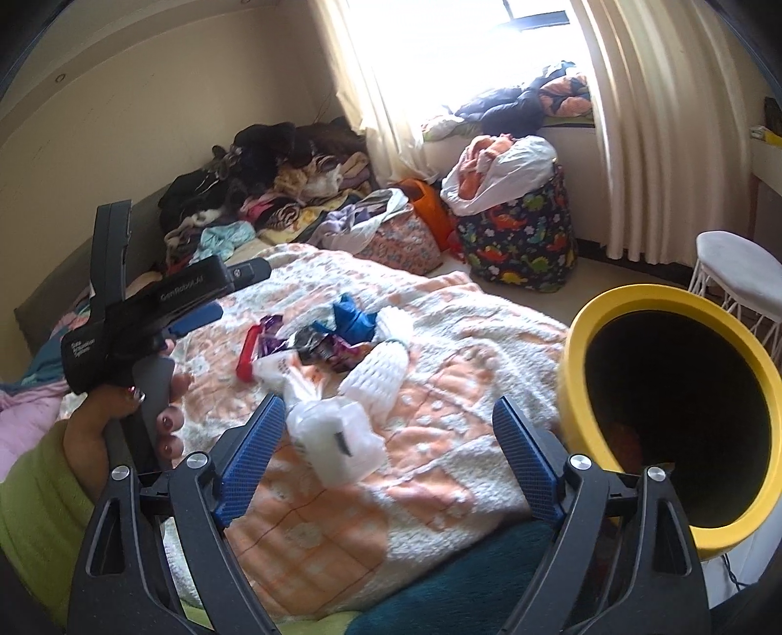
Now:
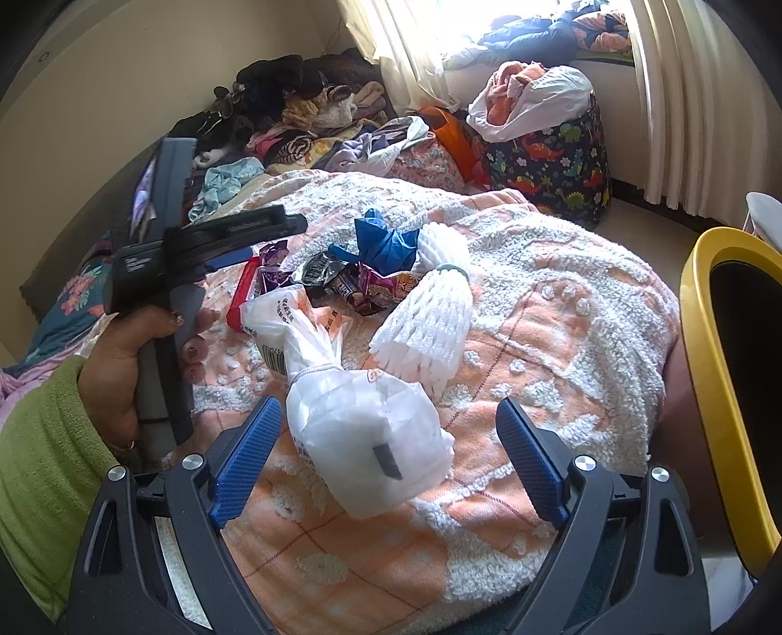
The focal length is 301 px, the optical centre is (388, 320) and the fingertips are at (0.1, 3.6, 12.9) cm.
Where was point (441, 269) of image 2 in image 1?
[388, 342]
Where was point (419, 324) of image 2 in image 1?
[368, 376]
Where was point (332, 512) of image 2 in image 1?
[313, 494]
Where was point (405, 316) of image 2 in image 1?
[360, 371]
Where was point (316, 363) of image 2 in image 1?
[305, 400]
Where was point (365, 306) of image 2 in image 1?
[339, 366]
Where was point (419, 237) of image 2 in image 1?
[376, 318]
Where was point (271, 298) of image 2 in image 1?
[275, 358]
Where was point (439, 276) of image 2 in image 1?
[385, 346]
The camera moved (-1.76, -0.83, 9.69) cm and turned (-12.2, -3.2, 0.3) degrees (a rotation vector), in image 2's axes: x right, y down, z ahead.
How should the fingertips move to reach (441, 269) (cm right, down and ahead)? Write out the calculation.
In image 1: (388, 342)
Lens distortion: small
Corrected for the turn = (388, 342) rotated by (12.2, 3.2, -0.3) degrees = (405, 278)
Parallax in x = 405 - 441 = -36 px
Pixels from centre = 405 - 388 = 17 px
Depth = (focal length · move right - pixels from centre · move ahead) / parallax = (301 · (-1.76) - 17 · 9.69) / (-36) = (-529.76 - 164.73) / (-36) = -694.49 / (-36) = 19.3 cm
Right of the camera = (x - centre x) · depth / focal length = (441 - 388) · 19.3 / 301 = 3.4 cm
Down from the camera = (y - centre y) · depth / focal length = (269 - 320) · 19.3 / 301 = -3.3 cm
Offset = (right, down, depth) - fingertips = (3.4, -3.3, 19.3) - (0.1, 3.6, 12.9) = (3.3, -6.9, 6.4) cm
If I closed now, would that point be between the fingertips? no
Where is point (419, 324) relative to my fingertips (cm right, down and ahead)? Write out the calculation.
In image 1: (368, 376)
Lens distortion: small
Corrected for the turn = (368, 376) rotated by (12.2, 3.2, -0.3) degrees = (385, 311)
Parallax in x = 385 - 419 = -34 px
Pixels from centre = 385 - 388 = -3 px
Depth = (focal length · move right - pixels from centre · move ahead) / parallax = (301 · (-1.76) - (-3) · 9.69) / (-34) = (-529.76 - (-29.07)) / (-34) = -500.69 / (-34) = 14.7 cm
Right of the camera = (x - centre x) · depth / focal length = (419 - 388) · 14.7 / 301 = 1.5 cm
Down from the camera = (y - centre y) · depth / focal length = (324 - 320) · 14.7 / 301 = 0.2 cm
Offset = (right, down, depth) - fingertips = (1.5, 0.2, 14.7) - (0.1, 3.6, 12.9) = (1.4, -3.4, 1.8) cm
If I closed now, would that point be between the fingertips? no
